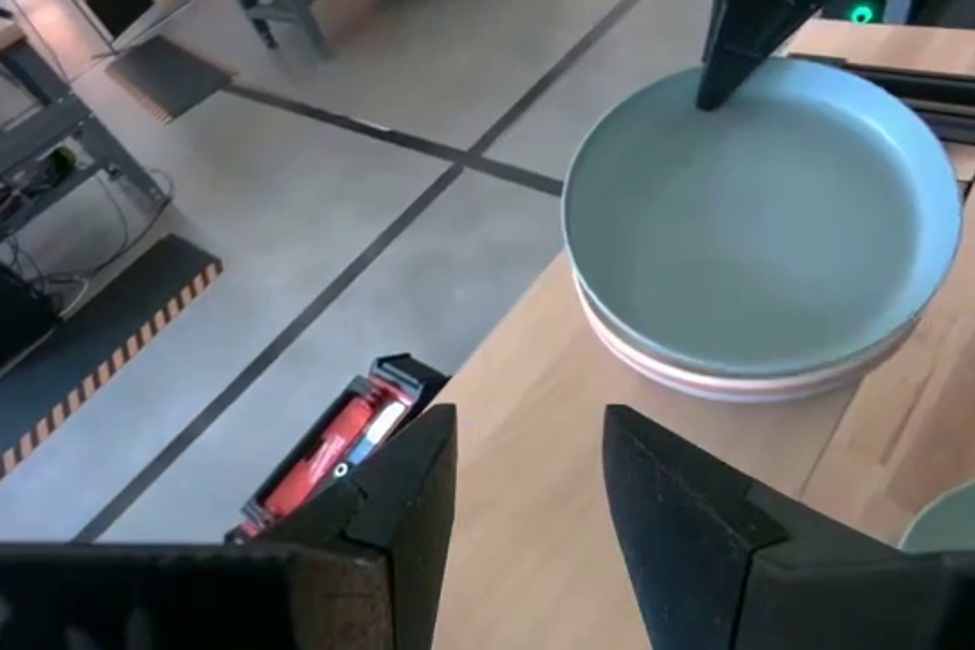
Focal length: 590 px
<question>Would the top plate near 762,213 remain out ahead of the end effector after it moves 50 cm forward? Write 1 for yes and 0 for no.</question>
<answer>0</answer>
<question>left or right of the jaws: the top plate near 762,213</question>
<answer>right</answer>
